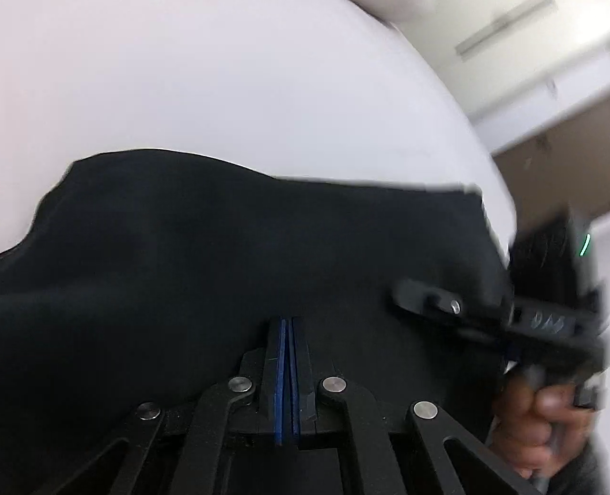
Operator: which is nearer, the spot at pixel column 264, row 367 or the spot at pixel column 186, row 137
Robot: The spot at pixel column 264, row 367.
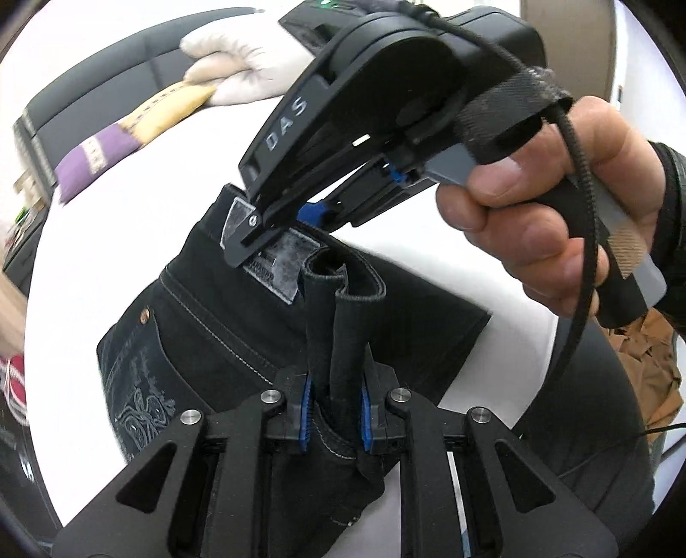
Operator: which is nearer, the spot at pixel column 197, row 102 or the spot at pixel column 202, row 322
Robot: The spot at pixel column 202, row 322.
